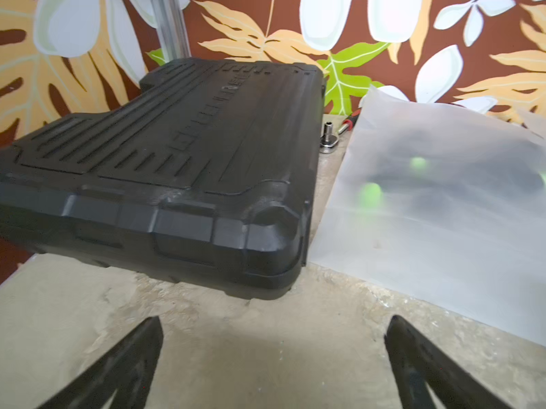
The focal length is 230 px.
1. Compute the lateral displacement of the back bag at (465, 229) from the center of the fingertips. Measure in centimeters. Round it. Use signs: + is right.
18
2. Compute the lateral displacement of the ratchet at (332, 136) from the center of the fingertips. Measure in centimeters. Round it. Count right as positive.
8
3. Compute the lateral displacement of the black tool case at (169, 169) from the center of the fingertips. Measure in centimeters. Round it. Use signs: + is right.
-8
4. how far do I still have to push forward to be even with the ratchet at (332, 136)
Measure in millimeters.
282
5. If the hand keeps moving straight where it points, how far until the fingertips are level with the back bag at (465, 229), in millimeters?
121
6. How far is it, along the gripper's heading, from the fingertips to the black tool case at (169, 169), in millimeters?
103
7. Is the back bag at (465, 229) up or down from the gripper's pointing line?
down
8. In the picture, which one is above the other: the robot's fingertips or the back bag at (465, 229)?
the back bag at (465, 229)
